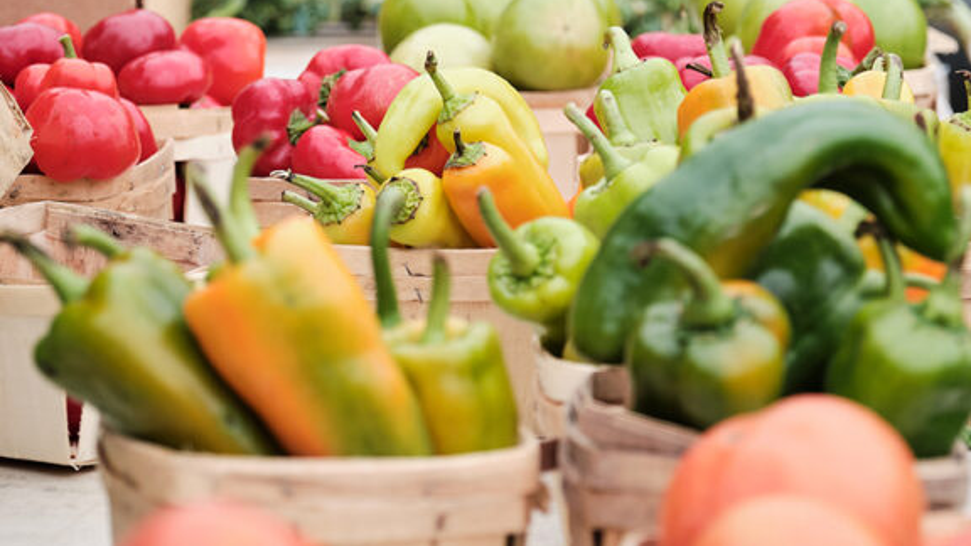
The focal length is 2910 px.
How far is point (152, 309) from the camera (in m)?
1.055
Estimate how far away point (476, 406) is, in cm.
105.9
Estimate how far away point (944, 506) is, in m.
1.037
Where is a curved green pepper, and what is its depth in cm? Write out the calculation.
Location: (762, 199)
Edge pixels: (582, 278), (924, 139)
Apparent size = sqrt((924 - 582)**2 + (278 - 139)**2) = 369 px
Physical size ~ 14.1 cm
Distance from the camera = focal length * physical size / apparent size = 2910 * 14.1 / 369 = 111.2 cm
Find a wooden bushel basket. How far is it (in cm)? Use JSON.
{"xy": [370, 524], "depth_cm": 101.9}
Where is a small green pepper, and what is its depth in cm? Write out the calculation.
Location: (916, 358)
Edge pixels: (912, 450), (963, 194)
Apparent size = sqrt((963 - 912)**2 + (450 - 194)**2) = 261 px
Physical size ~ 9.4 cm
Distance from the camera = focal length * physical size / apparent size = 2910 * 9.4 / 261 = 104.8 cm
